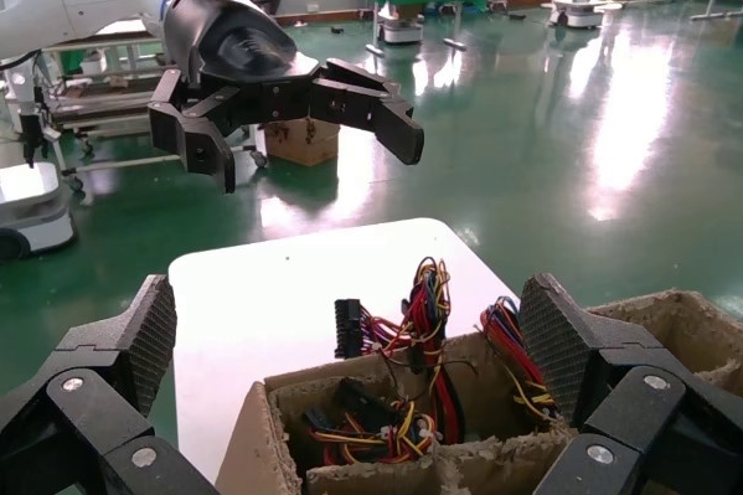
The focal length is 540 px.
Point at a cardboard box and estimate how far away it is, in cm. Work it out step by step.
Pixel: (303, 138)
Endpoints: (265, 139), (338, 143)
Size in the image = sqrt((338 - 265)^2 + (143 - 139)^2) = 73 px
Actual size: about 45.5 cm
Depth = focal length * actual size / size in the image = 540 * 45.5 / 73 = 336.6 cm
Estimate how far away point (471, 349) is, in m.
0.44
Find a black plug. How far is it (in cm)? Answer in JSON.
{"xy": [346, 305], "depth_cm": 45.1}
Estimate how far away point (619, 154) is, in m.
3.18
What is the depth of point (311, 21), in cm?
702.6
